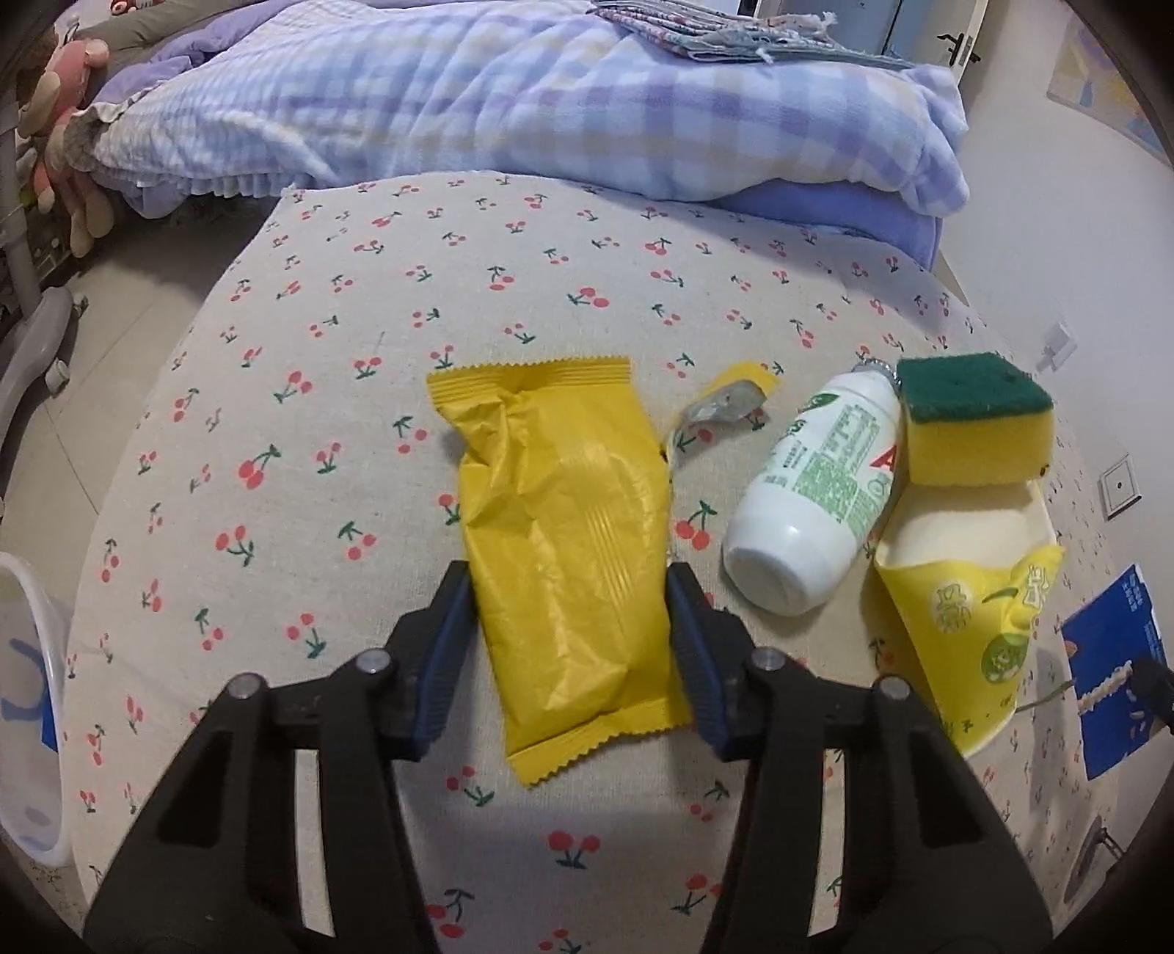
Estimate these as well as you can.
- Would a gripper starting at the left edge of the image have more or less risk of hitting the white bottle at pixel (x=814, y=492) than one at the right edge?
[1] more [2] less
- 2
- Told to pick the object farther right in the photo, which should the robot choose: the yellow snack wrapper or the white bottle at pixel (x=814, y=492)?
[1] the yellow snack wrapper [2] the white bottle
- 2
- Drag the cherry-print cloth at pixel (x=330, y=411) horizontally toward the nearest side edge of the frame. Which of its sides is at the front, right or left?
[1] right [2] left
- 2
